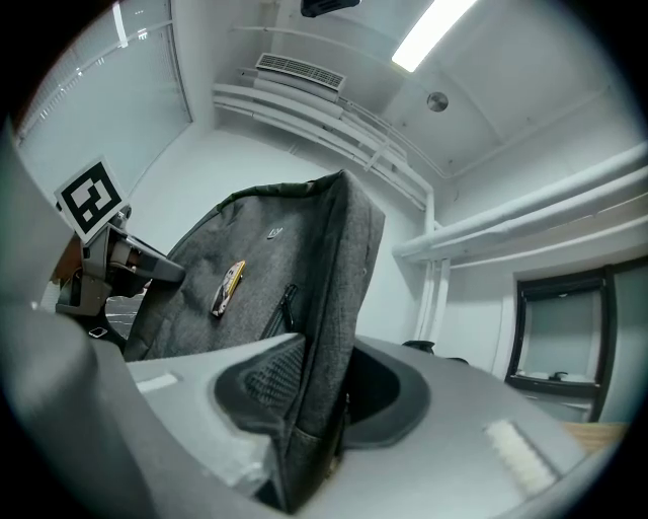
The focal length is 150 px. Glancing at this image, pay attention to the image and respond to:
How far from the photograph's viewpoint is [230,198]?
0.224 meters

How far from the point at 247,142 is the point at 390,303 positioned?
250.8 cm

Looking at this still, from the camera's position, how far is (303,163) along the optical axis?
1590mm

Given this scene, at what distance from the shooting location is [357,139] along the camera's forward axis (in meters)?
1.307

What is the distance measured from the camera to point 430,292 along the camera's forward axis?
56.51 inches

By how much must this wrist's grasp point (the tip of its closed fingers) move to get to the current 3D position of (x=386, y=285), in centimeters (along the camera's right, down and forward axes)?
(71.1, 26.1, 156.5)

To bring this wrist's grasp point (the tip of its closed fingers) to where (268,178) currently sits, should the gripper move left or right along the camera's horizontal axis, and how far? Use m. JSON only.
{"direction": "left", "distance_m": 0.572}

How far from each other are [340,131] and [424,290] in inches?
77.45

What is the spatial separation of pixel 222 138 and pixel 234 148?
26.5 centimetres

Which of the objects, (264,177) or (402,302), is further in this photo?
(402,302)

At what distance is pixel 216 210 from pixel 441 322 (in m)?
1.880

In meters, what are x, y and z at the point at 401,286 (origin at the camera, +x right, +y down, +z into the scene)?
(0.942, 0.349, 1.753)

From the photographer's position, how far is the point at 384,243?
175.9 cm

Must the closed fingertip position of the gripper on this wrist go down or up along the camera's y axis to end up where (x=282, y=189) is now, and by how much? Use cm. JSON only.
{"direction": "up", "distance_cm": 15.4}

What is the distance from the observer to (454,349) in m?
1.038

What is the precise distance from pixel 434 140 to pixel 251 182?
2.239 metres

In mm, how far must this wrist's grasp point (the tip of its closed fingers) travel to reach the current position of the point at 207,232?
203

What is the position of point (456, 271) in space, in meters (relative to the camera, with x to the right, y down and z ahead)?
(1.417, 0.142, 1.352)

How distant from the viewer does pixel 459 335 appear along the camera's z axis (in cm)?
106.2

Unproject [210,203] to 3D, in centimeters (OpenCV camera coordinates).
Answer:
(-108.2, -51.7, 119.9)

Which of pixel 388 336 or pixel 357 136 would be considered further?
pixel 388 336

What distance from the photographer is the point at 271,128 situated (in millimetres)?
1545

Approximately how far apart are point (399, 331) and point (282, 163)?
236.9cm

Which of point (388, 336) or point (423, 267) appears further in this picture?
point (423, 267)

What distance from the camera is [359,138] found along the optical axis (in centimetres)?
129.3

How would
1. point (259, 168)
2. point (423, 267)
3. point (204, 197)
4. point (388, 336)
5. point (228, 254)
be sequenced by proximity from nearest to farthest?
1. point (228, 254)
2. point (204, 197)
3. point (259, 168)
4. point (388, 336)
5. point (423, 267)

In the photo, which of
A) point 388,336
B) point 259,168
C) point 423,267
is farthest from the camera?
point 423,267
